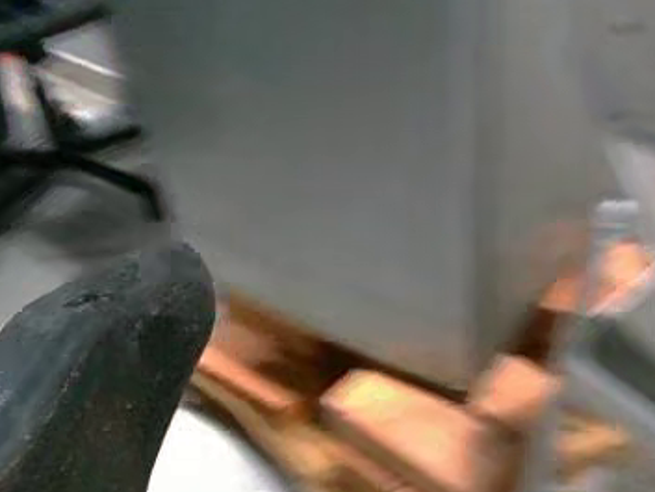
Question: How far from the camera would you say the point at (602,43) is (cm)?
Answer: 40.4cm

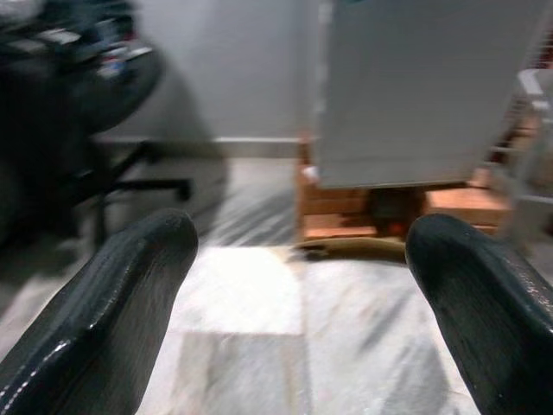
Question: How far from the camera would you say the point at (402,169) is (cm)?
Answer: 91.5cm

